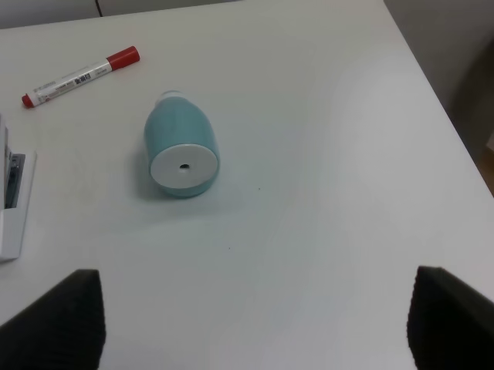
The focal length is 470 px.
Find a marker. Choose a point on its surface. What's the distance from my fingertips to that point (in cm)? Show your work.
Where the fingertips would meet: pixel (258, 302), depth ≈ 12.0 cm
Marker: pixel (54, 89), depth ≈ 54.2 cm
Ahead = object depth - fingertip depth = 54.2 - 12.0 = 42.2 cm
Right of the fingertips ≈ -22.4 cm
Down from the fingertips ≈ -14.1 cm
Total distance = sqrt(ahead^2 + right^2 + down^2) = sqrt(42.2^2 + (-22.4)^2 + (-14.1)^2) = 49.8 cm
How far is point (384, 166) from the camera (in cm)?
48.3
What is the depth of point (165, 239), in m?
0.436
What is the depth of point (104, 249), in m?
0.431
